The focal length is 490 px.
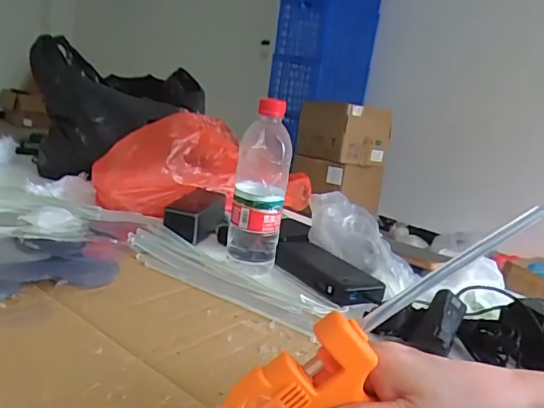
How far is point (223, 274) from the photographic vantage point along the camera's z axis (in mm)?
584

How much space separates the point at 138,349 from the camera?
41.9 cm

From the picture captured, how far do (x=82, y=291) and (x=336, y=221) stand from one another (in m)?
0.33

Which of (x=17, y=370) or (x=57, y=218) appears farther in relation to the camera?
(x=57, y=218)

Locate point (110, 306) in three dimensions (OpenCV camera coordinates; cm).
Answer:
(-16.2, 10.2, 49.0)

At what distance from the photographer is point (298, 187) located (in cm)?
102.6

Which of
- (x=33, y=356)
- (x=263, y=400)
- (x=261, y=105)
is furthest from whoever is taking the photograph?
(x=261, y=105)

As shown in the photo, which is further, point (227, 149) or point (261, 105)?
point (227, 149)

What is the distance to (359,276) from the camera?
1.970 feet

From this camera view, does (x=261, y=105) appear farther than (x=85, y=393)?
Yes

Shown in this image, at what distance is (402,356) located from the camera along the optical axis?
27.5 centimetres

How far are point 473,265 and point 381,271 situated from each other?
138mm

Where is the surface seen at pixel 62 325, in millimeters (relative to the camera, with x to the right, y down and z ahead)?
(-188, 108, 439)

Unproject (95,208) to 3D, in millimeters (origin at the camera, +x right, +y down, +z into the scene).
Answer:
(-275, 8, 764)

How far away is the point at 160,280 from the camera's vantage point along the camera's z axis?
560mm

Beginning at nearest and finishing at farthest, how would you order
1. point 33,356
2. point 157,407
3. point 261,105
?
point 157,407 < point 33,356 < point 261,105

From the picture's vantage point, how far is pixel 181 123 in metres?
0.87

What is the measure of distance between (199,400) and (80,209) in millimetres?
485

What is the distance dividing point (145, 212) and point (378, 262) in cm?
38.3

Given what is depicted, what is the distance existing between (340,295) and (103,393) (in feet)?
0.94

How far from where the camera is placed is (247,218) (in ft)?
1.98

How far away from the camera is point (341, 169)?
2821 mm

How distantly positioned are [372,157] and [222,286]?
245.5cm
